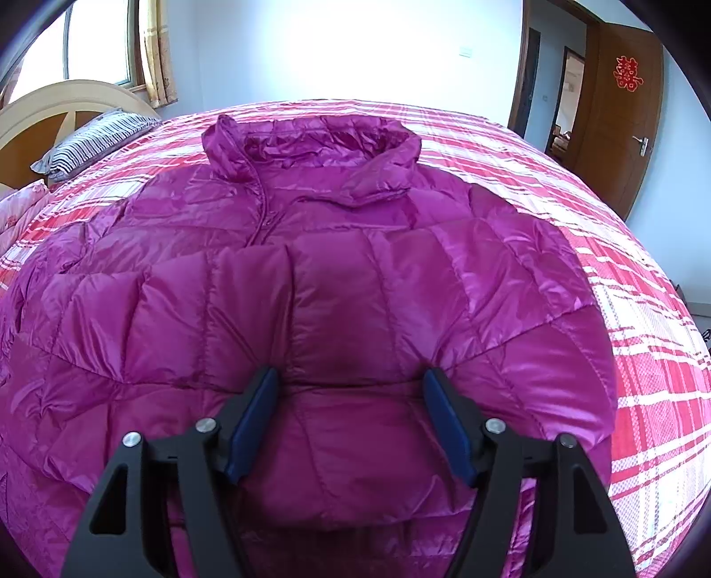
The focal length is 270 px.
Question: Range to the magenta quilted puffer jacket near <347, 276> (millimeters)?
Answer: Estimated at 128 mm.

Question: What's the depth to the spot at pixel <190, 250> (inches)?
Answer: Roughly 5.9 in from the viewpoint.

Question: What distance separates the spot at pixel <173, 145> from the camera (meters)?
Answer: Maybe 0.456 m.

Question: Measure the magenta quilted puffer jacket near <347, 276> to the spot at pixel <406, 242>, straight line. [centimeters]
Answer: Close to 4.4 cm.

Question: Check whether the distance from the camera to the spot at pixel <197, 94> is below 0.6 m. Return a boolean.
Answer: false

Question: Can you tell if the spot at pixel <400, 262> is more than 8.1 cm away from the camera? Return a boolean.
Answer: true

